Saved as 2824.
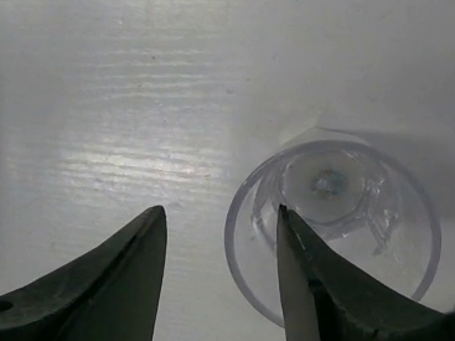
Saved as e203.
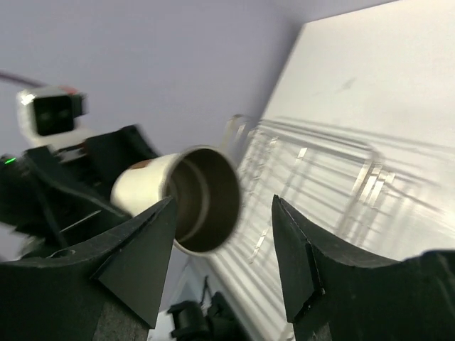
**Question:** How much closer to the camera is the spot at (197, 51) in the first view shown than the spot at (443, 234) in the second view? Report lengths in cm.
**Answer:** 14.9cm

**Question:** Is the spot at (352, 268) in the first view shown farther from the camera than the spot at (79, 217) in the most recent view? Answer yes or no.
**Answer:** no

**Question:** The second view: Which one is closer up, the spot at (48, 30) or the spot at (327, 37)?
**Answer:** the spot at (48, 30)

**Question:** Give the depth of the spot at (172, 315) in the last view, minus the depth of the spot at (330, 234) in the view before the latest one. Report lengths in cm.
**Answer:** 31.4cm

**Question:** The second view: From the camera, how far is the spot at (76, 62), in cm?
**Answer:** 59.1cm

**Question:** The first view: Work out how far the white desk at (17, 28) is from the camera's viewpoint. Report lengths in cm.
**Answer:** 21.6cm

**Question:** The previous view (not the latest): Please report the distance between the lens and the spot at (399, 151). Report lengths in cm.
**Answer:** 20.4cm

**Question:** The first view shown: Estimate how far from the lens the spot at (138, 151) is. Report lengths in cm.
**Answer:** 22.2cm

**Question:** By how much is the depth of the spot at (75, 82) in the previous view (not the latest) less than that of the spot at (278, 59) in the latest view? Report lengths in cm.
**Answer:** 58.5cm

